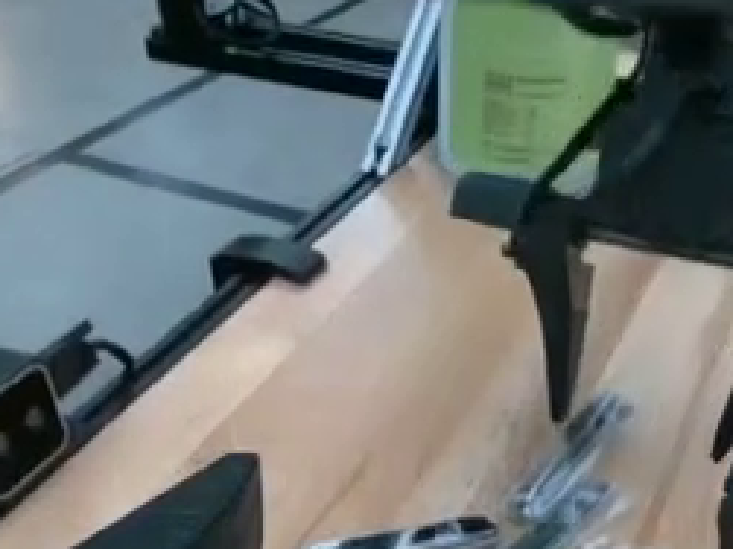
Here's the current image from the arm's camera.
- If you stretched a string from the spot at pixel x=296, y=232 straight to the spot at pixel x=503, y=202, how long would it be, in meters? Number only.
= 0.197
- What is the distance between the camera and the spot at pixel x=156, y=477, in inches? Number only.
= 14.9
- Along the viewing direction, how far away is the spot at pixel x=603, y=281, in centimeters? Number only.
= 49.5
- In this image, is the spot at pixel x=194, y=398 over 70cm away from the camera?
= no
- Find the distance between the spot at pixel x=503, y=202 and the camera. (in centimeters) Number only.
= 36.8
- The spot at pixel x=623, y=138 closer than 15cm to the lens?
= no
